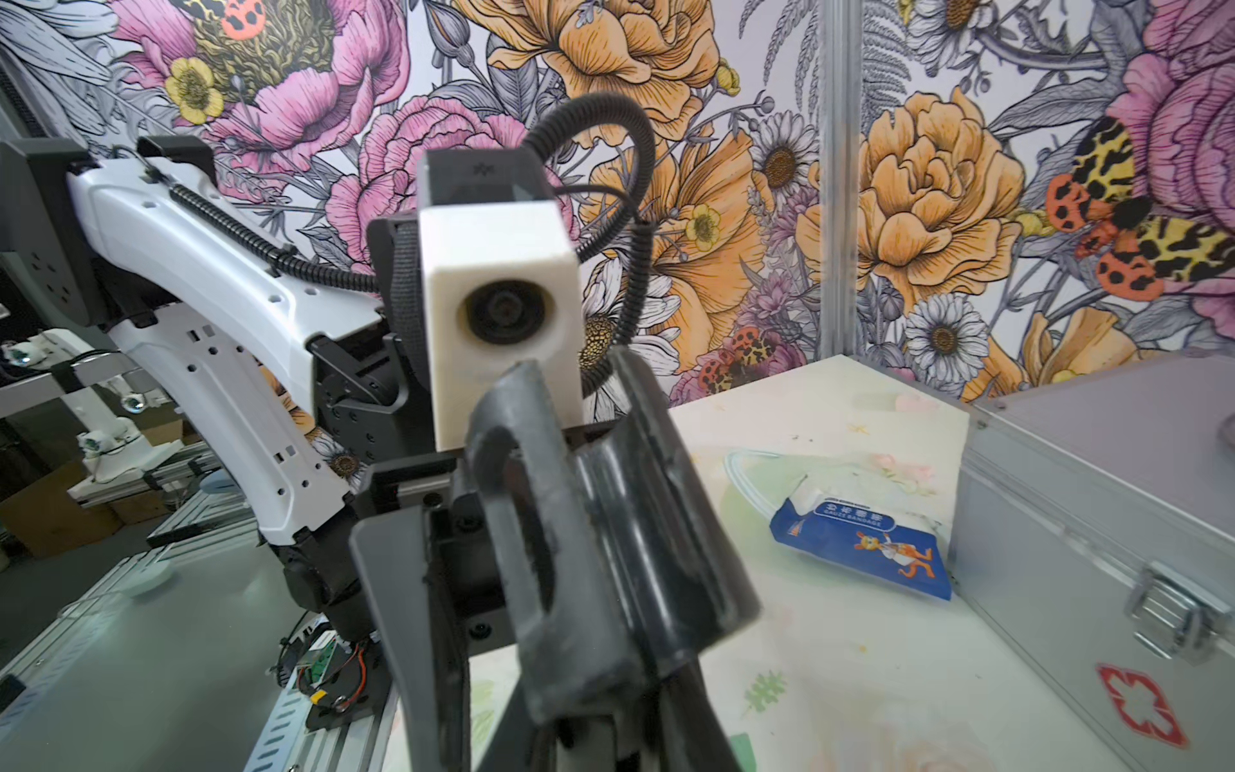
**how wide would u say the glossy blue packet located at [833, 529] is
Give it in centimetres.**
5.4

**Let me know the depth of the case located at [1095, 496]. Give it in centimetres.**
23.1

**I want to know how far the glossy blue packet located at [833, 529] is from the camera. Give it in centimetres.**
40.0

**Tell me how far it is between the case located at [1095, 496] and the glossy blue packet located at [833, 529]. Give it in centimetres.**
18.7

